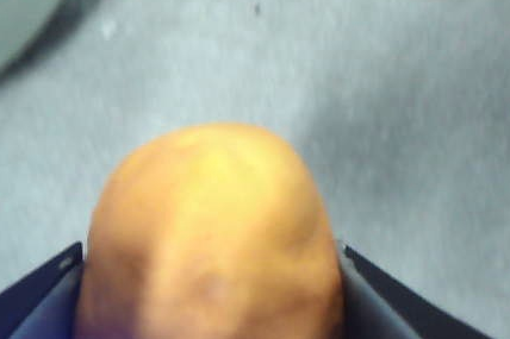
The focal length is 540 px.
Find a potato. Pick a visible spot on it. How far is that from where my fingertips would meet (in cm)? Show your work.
Where the fingertips would meet: pixel (208, 256), depth ≈ 13.4 cm
Potato: pixel (204, 274), depth ≈ 9.2 cm
Forward = object depth − fingertip depth = 9.2 − 13.4 = -4.2 cm
Right of the fingertips ≈ -0.1 cm
Down from the fingertips ≈ -0.5 cm
Distance = √(forward² + right² + down²) = √((-4.2)² + (-0.1)² + (-0.5)²) = 4.2 cm
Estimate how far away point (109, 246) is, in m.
0.11
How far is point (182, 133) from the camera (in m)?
0.12
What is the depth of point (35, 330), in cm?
9.6
